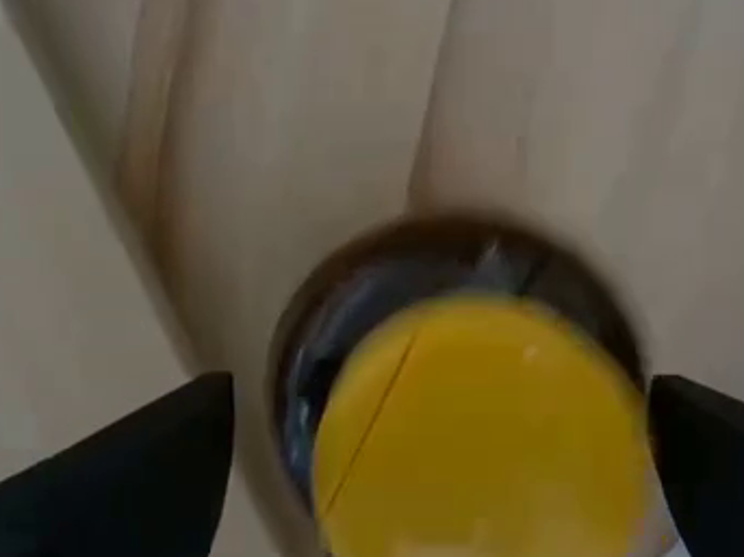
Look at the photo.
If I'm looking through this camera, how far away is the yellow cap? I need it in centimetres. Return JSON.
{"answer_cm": 9.6}
